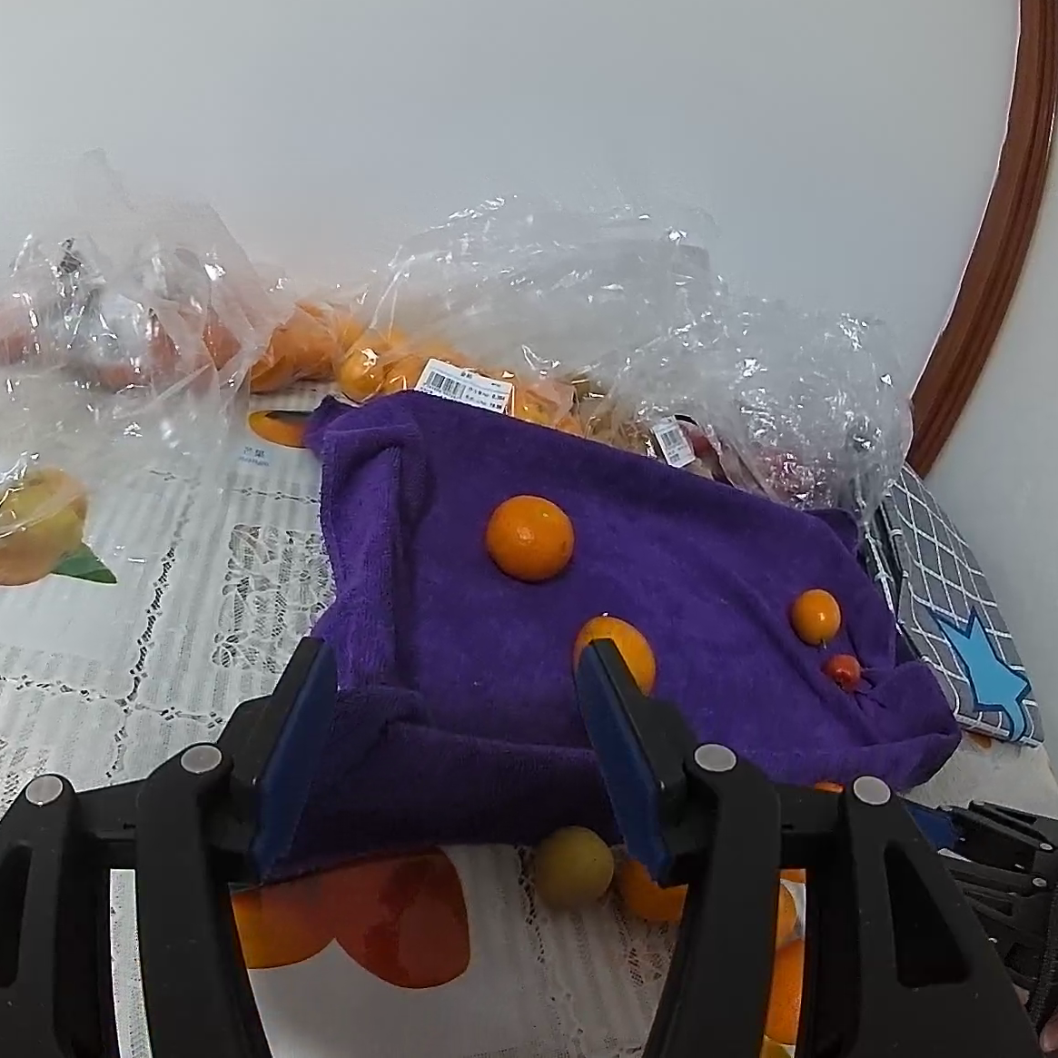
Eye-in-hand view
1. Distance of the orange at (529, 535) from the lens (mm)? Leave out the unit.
241
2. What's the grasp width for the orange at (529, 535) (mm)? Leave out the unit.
40
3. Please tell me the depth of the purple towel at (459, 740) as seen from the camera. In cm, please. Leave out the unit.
13.9
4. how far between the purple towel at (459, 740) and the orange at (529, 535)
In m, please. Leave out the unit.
0.117
